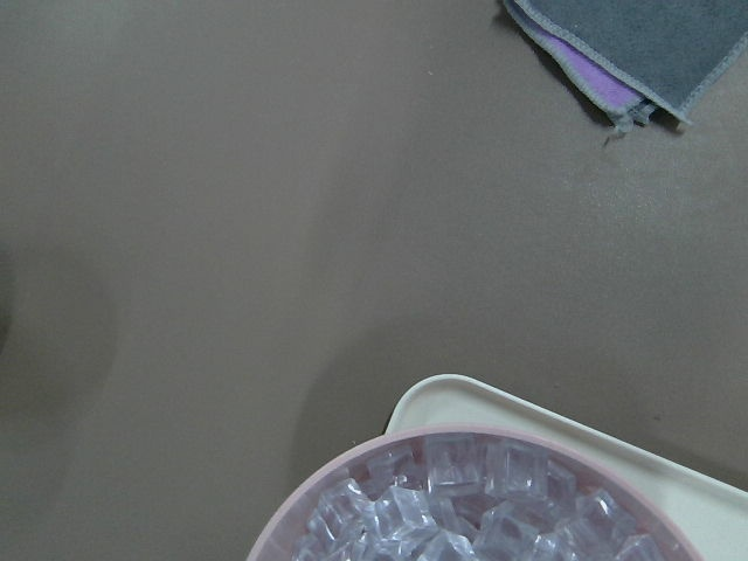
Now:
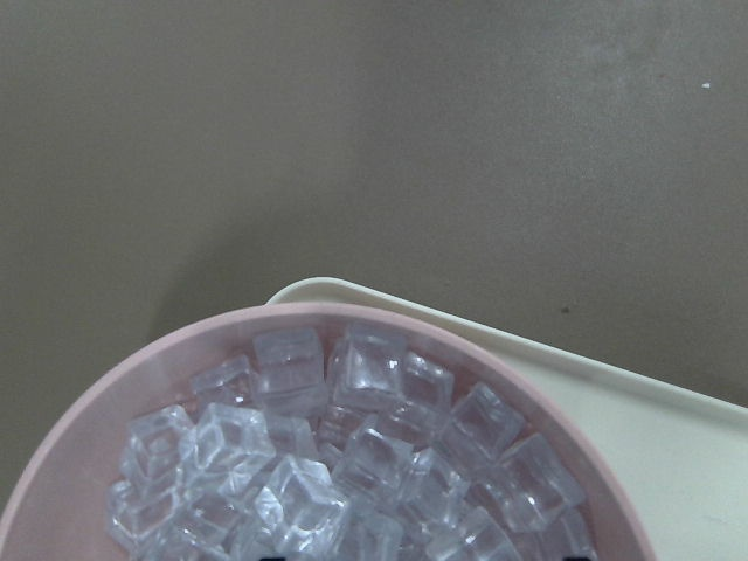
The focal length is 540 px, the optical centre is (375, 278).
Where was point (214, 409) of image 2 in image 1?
[394, 492]
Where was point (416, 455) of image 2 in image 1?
[539, 536]
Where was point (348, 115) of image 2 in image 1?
[479, 237]
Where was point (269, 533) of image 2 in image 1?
out of view
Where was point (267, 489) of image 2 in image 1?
[423, 554]
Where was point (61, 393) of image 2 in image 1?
[227, 446]
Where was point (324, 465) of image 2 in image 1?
[466, 538]
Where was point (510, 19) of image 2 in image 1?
[619, 168]
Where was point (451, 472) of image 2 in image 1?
[571, 554]
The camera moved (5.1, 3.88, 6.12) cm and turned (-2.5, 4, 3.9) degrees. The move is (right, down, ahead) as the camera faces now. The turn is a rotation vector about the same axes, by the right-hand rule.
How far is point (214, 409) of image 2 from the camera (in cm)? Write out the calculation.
In image 1: (394, 492)
Lens distortion: small
With the camera's turn undone = (394, 492) rotated by (2.5, -4, -3.9) degrees = (370, 465)
Parallax in x = 370 - 214 = 156 px
Pixels from centre = 370 - 375 = -5 px
Depth = (focal length * move right - pixels from centre * move ahead) / parallax = (540 * 5.1 - (-5) * 6.12) / 156 = (2754 - (-30.6)) / 156 = 2784.6 / 156 = 17.8 cm
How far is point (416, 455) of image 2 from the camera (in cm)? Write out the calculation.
In image 1: (539, 536)
Lens distortion: small
With the camera's turn undone = (539, 536) rotated by (2.5, -4, -3.9) degrees = (512, 493)
Parallax in x = 512 - 416 = 96 px
Pixels from centre = 512 - 375 = 137 px
Depth = (focal length * move right - pixels from centre * move ahead) / parallax = (540 * 5.1 - 137 * 6.12) / 96 = (2754 - 838.44) / 96 = 1915.56 / 96 = 20.0 cm
